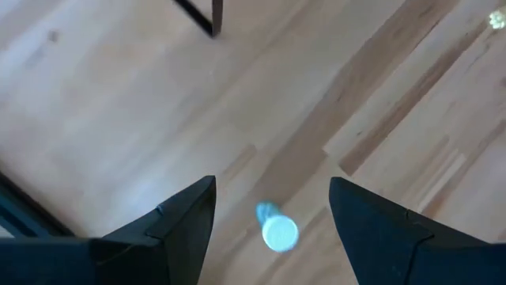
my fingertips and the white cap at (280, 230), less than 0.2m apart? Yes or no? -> Yes.
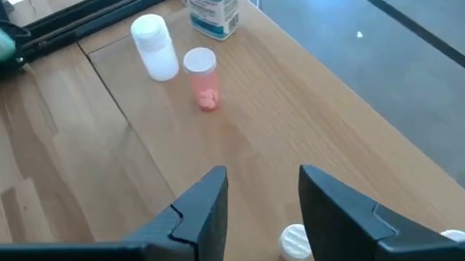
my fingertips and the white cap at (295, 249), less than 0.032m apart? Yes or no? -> No.
